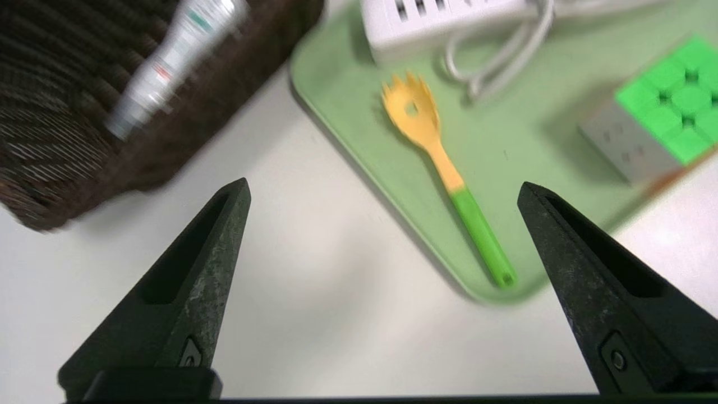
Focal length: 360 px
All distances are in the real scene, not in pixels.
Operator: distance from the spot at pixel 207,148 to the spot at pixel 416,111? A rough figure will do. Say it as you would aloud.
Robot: Nineteen centimetres.
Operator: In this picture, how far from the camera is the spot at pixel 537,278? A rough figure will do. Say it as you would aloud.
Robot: Twenty-five centimetres.
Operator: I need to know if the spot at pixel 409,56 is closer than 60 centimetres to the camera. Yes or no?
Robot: Yes.
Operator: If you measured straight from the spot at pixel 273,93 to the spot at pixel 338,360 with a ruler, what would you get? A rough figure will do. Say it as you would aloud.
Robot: Twenty-three centimetres.
